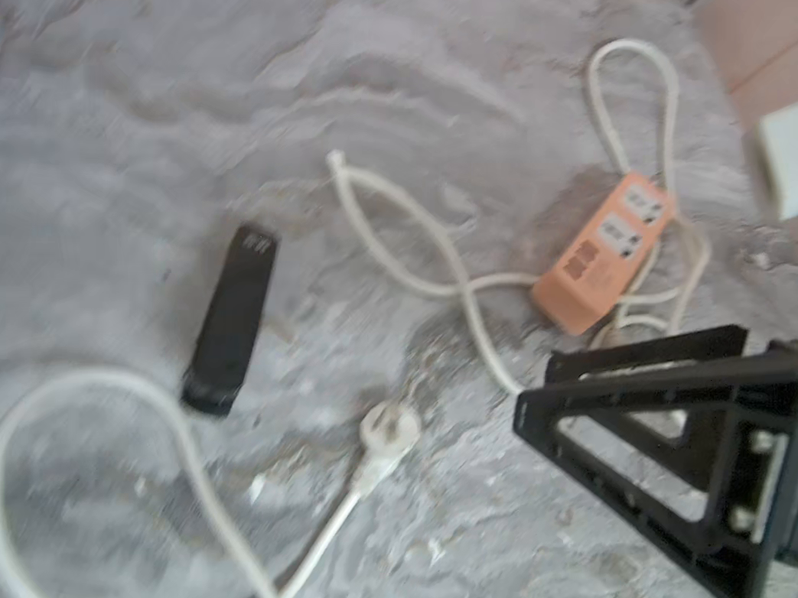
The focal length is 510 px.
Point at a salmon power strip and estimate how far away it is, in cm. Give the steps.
Location: (580, 291)
Endpoints: (580, 232), (634, 277)
Apparent span = √((634 - 580)² + (277 - 232)²) = 70 px
True span ≈ 5.1 cm
Distance from the camera = focal length × true span / apparent span = 510 × 5.1 / 70 = 37.2 cm
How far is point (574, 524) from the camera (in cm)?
35.5
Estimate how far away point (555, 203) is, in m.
0.431
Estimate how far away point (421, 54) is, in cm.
42.3
